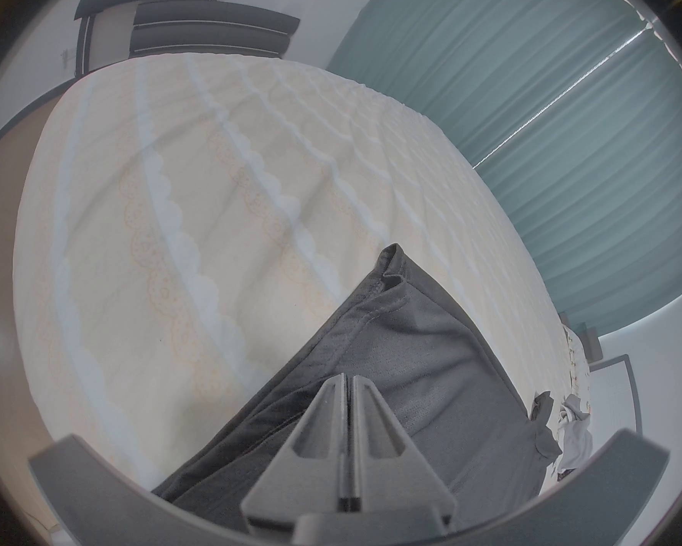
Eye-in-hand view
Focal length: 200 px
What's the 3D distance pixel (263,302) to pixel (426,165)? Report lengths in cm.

Approx. 43.0 centimetres

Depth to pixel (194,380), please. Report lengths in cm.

Approx. 7.6 centimetres

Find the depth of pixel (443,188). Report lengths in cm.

Approx. 36.1 centimetres

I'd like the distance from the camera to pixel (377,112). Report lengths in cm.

Approx. 40.2 centimetres

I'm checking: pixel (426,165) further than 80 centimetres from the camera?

No

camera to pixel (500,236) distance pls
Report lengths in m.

Approx. 0.495 metres

